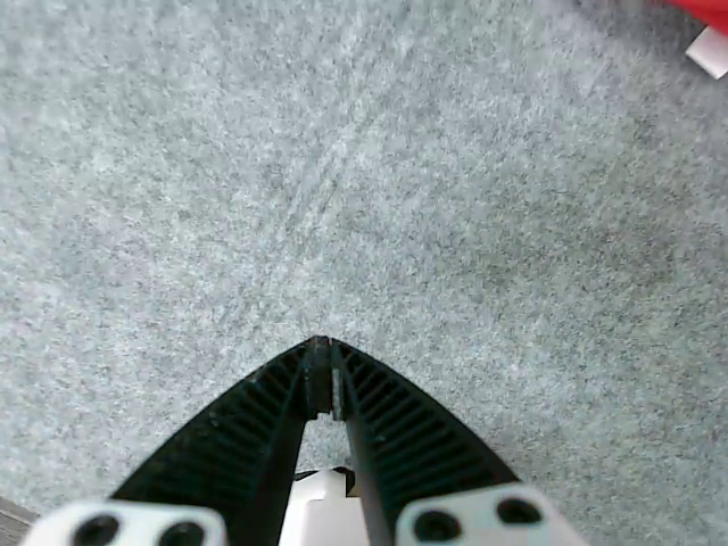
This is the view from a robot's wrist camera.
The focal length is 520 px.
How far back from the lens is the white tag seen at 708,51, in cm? 16.4 cm
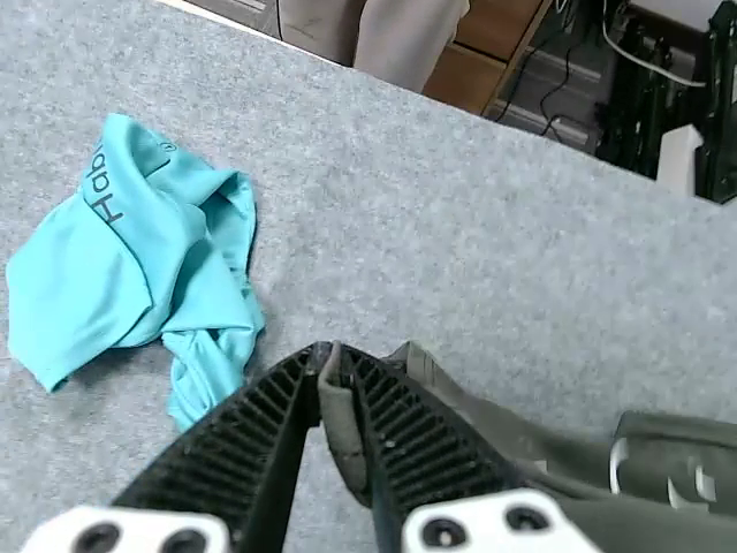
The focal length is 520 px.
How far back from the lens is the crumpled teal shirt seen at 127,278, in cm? 35.5 cm
